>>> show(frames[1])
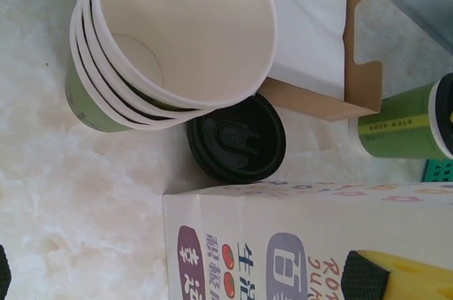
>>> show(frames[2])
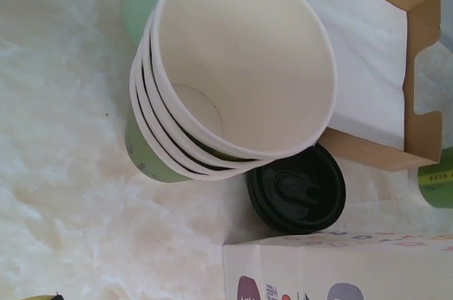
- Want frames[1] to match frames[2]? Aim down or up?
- Up.
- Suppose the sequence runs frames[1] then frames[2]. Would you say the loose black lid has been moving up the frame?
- No.
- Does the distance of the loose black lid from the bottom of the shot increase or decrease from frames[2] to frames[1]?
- Increase.
